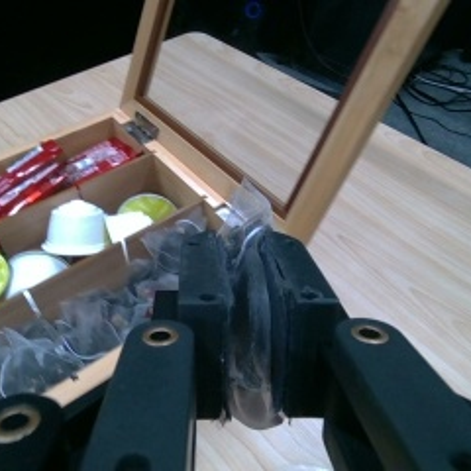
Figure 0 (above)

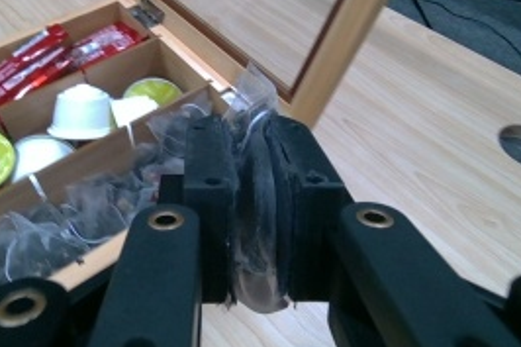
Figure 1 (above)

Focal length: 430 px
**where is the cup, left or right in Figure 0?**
Left.

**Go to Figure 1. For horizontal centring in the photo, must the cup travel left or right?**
Right.

